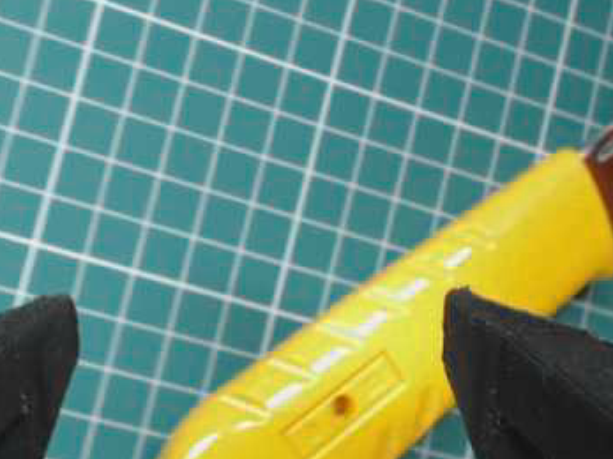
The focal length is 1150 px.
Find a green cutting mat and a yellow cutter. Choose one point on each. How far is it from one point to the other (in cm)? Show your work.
Green cutting mat: at (122, 55), depth ≈ 22.8 cm
Yellow cutter: at (387, 391), depth ≈ 22.3 cm
Difference in the image plane ≈ 8.4 cm
Depth difference = 22.8 − 22.3 = 0.5 cm
Straight-line distance = √(difference in the image plane² + depth difference²) = √(8.4² + 0.5²) = 8.4 cm
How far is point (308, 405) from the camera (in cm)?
21.8
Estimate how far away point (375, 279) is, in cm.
23.5
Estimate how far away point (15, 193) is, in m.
0.22
